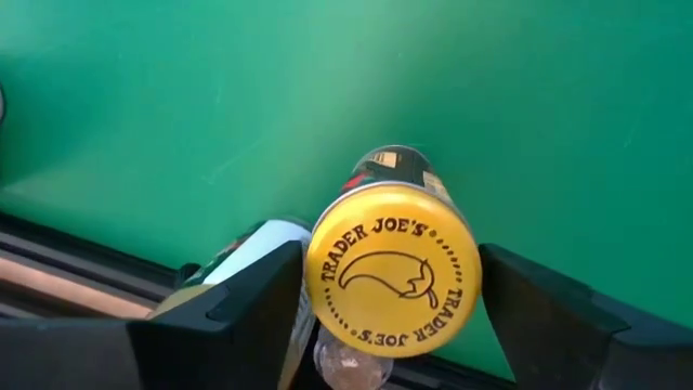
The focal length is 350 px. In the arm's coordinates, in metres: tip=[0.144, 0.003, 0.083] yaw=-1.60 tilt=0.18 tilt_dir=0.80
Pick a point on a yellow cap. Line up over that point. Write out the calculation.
Yellow cap: pixel (392, 283)
Going straight down, the gripper lands at: (382, 259)
Error right in the image ≈ 0.004 m
Error up in the image ≈ 0.002 m
Image right, in the arm's axes = (cos(yaw), sin(yaw)) = (cos(-1.60), sin(-1.60)) = (-0.029, -1.000)
Image up, in the arm's axes = (-sin(yaw), cos(yaw)) = (1.000, -0.029)
Move = error right × image right + error up × image up = 0.004 × (-0.029, -1.000) + 0.002 × (1.000, -0.029) = (0.002, -0.004) m
Goal = tip + move = (0.144, 0.003) + (0.002, -0.004) = (0.146, -0.001) m
Distance to move = √(0.002² + (-0.004)²) = 0.004 m
Lined up before moving (within 0.02 m)? 0.004 < 0.02, so yes
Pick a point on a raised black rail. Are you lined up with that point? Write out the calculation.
Raised black rail: pixel (65, 255)
Going straight down, the gripper lands at: (382, 259)
Error right in the image ≈ -0.203 m
Error up in the image ≈ -0.041 m
Image right, in the arm's axes = (cos(yaw), sin(yaw)) = (cos(-1.60), sin(-1.60)) = (-0.029, -1.000)
Image up, in the arm's axes = (-sin(yaw), cos(yaw)) = (1.000, -0.029)
Move = error right × image right + error up × image up = -0.203 × (-0.029, -1.000) + (-0.041) × (1.000, -0.029) = (-0.035, 0.204) m
Goal = tip + move = (0.144, 0.003) + (-0.035, 0.204) = (0.109, 0.207) m
Distance to move = √((-0.035)² + 0.204²) = 0.207 m
Lined up (within 0.02 m)? 0.207 ≥ 0.02, so no
